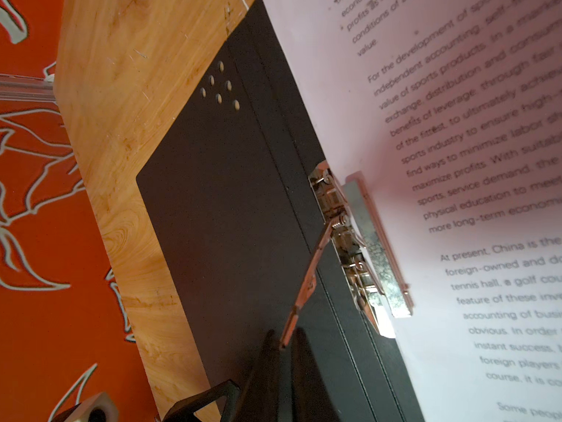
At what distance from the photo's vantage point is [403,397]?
145mm

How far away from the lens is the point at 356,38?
0.374 ft

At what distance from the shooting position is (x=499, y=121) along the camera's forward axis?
9.1 centimetres

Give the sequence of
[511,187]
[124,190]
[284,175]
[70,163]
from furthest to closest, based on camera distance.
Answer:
1. [70,163]
2. [124,190]
3. [284,175]
4. [511,187]

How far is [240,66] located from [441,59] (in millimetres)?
122

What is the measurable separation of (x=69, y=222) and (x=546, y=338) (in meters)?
0.720

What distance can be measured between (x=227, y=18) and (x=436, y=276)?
196 millimetres

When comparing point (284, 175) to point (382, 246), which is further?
point (284, 175)

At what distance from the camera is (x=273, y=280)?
0.644 ft

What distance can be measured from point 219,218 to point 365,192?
141 millimetres

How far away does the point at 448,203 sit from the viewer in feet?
0.352

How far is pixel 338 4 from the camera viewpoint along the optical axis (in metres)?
0.115

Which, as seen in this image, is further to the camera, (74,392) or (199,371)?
(74,392)

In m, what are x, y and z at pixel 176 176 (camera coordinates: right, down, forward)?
(-0.109, -0.034, 0.260)

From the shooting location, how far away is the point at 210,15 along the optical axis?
0.581ft

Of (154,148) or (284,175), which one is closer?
(284,175)

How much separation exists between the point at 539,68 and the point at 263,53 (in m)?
0.132

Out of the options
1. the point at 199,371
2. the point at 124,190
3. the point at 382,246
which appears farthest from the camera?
the point at 124,190

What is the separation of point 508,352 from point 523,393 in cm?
1.7

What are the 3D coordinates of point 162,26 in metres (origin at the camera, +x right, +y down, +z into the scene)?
(-0.107, -0.157, 0.220)

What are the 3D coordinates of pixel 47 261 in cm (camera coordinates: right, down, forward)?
(-46.9, 9.4, 51.0)

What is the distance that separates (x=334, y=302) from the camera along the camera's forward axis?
0.162 meters

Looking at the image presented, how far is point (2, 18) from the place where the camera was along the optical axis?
0.394m
